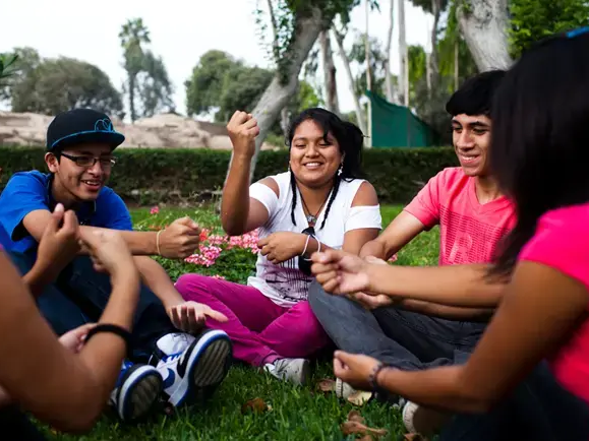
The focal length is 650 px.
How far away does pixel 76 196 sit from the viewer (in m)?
3.10

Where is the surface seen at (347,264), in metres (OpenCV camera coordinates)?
(0.18, 0.15, 2.24)

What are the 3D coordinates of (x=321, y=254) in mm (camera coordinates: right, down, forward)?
(92, 114, 2185)

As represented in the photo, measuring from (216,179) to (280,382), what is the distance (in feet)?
38.2

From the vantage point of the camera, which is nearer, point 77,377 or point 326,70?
point 77,377

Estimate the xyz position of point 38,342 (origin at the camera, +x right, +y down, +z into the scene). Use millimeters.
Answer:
(-536, 256, 1362)

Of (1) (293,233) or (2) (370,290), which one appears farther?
(1) (293,233)

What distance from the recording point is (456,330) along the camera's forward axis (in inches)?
113

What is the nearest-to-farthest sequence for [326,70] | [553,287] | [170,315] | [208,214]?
[553,287], [170,315], [208,214], [326,70]

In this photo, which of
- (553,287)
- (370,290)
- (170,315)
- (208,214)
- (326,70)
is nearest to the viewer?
(553,287)

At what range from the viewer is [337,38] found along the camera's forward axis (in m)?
28.3

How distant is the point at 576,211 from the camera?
1353mm

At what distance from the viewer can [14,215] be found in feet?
9.45

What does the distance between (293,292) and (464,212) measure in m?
1.03

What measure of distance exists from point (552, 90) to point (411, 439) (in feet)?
4.85

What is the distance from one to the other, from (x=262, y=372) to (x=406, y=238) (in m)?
0.98

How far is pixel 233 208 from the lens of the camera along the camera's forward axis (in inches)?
128

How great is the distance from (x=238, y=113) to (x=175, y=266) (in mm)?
2746

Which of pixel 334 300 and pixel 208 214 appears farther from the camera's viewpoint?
pixel 208 214

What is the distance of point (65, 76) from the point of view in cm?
4512

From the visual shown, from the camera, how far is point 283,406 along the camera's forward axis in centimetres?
275

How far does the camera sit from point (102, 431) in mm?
2483

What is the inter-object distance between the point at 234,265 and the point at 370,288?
3494 mm
